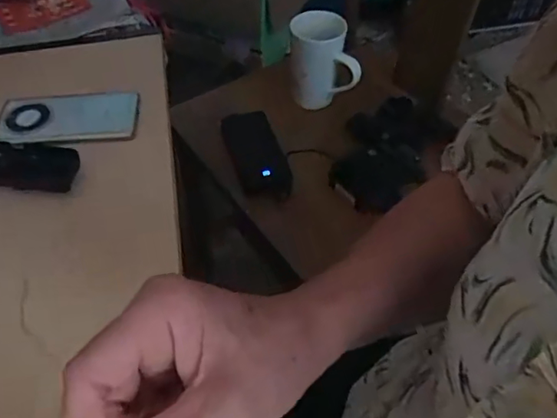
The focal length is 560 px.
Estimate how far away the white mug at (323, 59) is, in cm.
90.7
